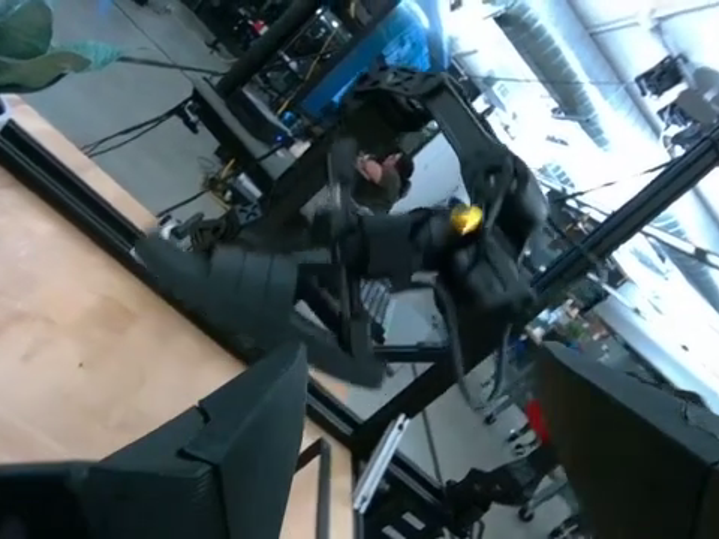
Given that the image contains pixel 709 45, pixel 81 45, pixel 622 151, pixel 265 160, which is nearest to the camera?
pixel 81 45

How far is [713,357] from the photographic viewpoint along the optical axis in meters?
4.122

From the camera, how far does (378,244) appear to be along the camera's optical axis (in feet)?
1.297

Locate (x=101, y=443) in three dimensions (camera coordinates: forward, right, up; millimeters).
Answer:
(431, -227, -153)

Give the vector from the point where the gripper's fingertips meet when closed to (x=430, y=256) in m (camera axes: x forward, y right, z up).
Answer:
(0.291, 0.045, 0.031)

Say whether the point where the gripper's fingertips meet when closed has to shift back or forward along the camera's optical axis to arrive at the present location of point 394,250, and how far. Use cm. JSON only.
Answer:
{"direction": "forward", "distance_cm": 28.5}

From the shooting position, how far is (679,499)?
62 mm

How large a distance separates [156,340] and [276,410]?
56.1 centimetres

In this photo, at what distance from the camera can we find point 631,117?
3762 mm

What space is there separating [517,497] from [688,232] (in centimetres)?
422.1

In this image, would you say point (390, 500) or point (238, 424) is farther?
point (390, 500)

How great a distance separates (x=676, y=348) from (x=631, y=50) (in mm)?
2572

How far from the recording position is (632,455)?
0.071 m

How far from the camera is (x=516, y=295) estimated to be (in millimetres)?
379

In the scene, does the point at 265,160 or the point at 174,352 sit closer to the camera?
the point at 174,352

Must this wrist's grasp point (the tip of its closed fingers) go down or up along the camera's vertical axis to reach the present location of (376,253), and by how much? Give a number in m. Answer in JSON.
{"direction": "up", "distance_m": 0.033}

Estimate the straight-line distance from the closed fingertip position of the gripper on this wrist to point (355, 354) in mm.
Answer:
297

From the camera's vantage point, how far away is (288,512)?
554 millimetres

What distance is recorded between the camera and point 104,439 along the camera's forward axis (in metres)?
0.437

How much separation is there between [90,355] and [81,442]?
0.338ft

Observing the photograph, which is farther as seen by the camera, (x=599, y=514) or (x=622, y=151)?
(x=622, y=151)

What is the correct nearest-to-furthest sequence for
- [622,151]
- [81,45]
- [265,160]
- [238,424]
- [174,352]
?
[238,424]
[81,45]
[174,352]
[265,160]
[622,151]

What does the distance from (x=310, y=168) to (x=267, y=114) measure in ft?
1.725

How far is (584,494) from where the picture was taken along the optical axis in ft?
0.278

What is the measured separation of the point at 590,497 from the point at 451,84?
500 millimetres

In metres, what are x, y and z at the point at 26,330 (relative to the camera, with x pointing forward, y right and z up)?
(0.457, -0.308, -0.056)

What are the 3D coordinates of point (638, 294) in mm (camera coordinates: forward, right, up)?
(4300, 2544, -224)
